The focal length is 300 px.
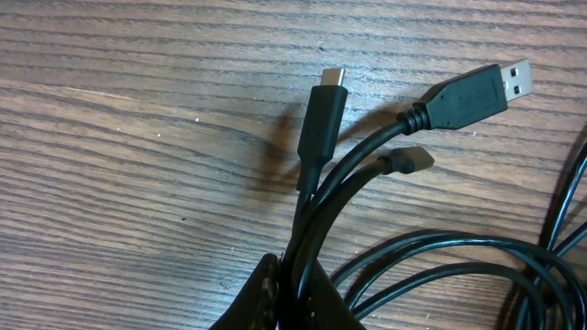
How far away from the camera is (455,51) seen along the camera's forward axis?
144 millimetres

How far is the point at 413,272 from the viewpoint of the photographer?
0.15m

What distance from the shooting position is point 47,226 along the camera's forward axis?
5.54 inches

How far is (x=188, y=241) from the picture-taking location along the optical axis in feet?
0.47

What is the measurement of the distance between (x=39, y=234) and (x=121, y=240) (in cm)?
3.8

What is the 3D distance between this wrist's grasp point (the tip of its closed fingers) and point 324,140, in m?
0.04

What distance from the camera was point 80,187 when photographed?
140 millimetres

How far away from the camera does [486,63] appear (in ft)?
0.48

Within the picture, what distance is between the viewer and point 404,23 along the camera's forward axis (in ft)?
0.47

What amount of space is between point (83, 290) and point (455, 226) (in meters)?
0.19

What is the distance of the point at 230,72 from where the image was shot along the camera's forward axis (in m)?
0.14

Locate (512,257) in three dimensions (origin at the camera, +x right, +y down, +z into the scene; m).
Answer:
(0.111, 0.047, 0.151)

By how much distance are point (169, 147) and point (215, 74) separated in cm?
4.0

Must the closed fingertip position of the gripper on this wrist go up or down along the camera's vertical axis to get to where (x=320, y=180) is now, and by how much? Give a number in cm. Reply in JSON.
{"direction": "up", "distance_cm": 2.7}

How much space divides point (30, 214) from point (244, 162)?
4.11 inches

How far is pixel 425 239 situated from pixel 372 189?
0.04 meters

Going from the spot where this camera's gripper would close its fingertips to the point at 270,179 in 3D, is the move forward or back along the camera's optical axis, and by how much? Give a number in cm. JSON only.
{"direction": "forward", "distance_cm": 4.9}

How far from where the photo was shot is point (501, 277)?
152 millimetres

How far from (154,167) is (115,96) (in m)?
0.04

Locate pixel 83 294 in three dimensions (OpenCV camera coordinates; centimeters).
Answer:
(-10.3, 6.3, 14.4)

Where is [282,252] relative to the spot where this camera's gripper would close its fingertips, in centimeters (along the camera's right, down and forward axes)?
(-0.5, 0.9, 5.1)

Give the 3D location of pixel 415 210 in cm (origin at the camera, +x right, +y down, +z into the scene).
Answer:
(6.1, 2.2, 14.8)
